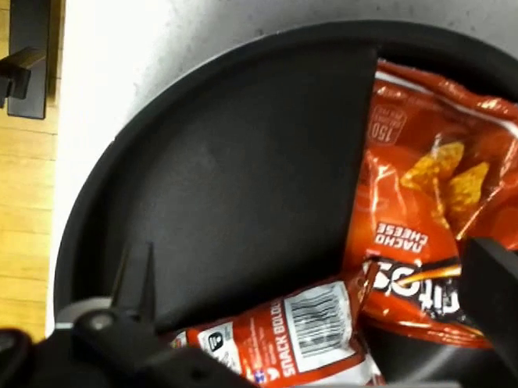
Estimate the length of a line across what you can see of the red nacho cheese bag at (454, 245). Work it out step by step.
True size ≈ 13.2 cm
Opposite edges: (434, 341), (487, 96)
Apparent size = √((487 − 434)² + (341 − 96)²) = 251 px
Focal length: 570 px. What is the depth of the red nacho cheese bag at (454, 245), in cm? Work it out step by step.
Distance = focal length × true size ÷ apparent size = 570 × 13.2 ÷ 251 = 30.0 cm
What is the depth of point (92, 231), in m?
0.293
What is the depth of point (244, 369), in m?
0.306
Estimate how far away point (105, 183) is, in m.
0.276
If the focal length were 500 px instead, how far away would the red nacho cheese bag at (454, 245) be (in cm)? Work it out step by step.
Distance = focal length × true size ÷ apparent size = 500 × 13.2 ÷ 251 = 26.3 cm
